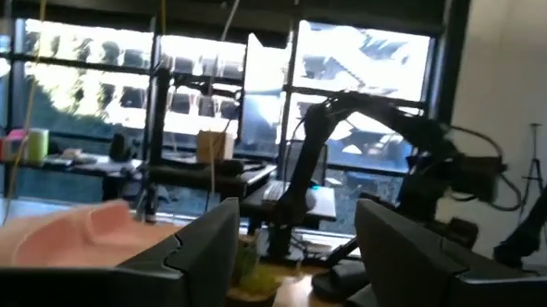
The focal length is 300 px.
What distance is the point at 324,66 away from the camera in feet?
10.450

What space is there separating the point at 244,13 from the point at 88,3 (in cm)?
158.2

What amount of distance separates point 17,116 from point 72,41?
41.16 inches

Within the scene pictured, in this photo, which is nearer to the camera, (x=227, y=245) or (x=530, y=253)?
(x=227, y=245)

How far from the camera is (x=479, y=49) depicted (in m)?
2.470

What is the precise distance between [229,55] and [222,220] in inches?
123.14

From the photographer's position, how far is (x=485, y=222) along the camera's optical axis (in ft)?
8.776

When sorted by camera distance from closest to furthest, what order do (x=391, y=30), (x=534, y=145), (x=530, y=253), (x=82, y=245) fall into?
(x=82, y=245) → (x=530, y=253) → (x=534, y=145) → (x=391, y=30)

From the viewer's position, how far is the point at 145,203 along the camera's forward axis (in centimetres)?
249.5

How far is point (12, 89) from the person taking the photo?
323.3cm

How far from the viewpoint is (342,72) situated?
3.187 m

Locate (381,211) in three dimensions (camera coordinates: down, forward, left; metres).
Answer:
(0.017, 0.089, -0.032)

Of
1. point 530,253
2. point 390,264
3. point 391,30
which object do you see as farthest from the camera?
point 391,30

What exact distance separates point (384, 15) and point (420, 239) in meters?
3.291

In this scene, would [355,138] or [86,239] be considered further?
[355,138]

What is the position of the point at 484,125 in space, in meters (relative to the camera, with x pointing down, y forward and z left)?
(-0.240, 2.538, -1.796)

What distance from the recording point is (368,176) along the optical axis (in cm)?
318.1

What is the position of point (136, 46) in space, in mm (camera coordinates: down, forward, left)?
(-1129, 3162, 1447)

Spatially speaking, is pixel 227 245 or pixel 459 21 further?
pixel 459 21

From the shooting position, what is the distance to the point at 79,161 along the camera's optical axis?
216.4 cm

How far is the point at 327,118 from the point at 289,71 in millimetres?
2349

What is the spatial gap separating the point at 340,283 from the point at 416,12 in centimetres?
301.4

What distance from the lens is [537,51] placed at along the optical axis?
2416 mm
